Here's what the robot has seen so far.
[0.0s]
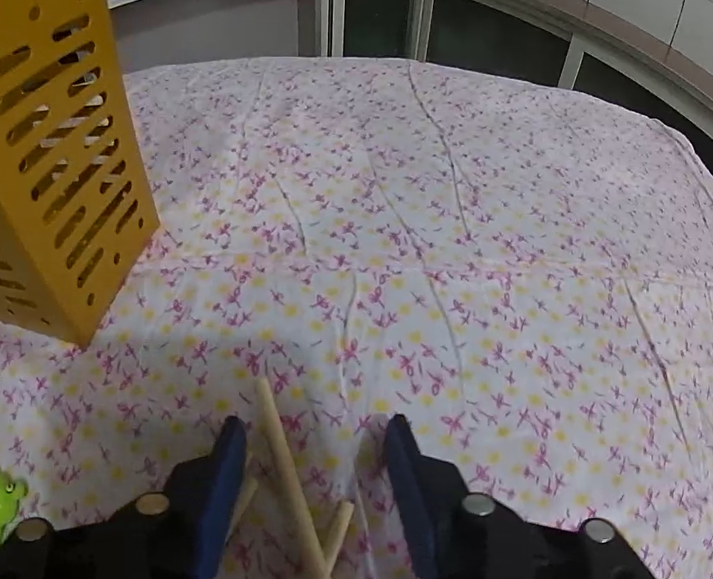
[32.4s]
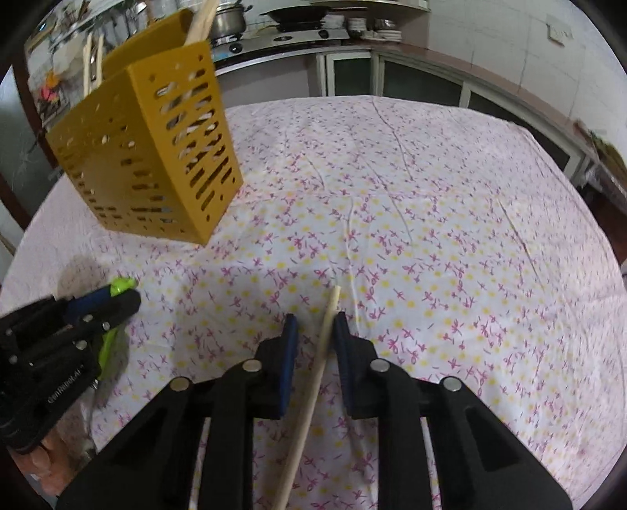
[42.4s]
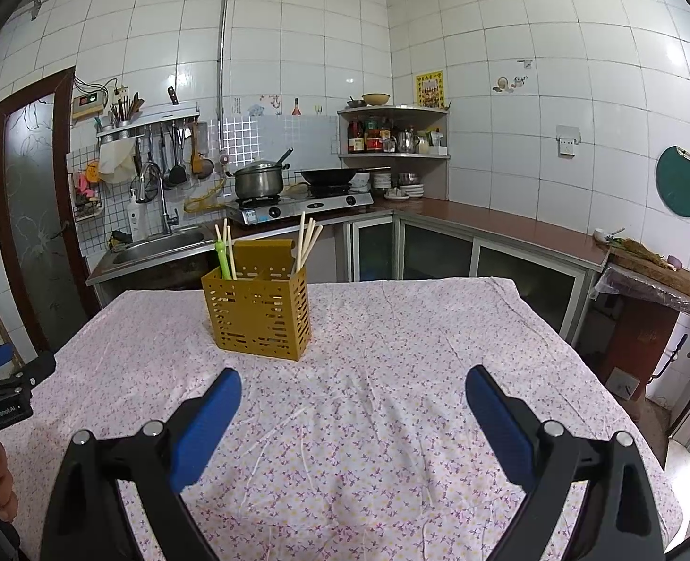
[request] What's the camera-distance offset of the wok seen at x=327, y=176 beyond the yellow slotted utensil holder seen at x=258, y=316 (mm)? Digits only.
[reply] 1063
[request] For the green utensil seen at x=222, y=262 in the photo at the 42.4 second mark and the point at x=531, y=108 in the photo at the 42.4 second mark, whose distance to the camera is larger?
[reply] point at x=531, y=108 in the photo at the 42.4 second mark
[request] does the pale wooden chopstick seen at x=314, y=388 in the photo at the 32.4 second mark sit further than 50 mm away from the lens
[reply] Yes
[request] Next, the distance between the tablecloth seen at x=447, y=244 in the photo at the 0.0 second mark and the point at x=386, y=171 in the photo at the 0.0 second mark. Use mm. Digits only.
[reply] 57
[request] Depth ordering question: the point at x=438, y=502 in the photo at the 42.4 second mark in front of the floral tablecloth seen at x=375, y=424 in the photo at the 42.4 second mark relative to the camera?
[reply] Yes
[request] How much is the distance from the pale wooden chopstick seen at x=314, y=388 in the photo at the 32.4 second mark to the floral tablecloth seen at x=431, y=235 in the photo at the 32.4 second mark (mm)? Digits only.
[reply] 120
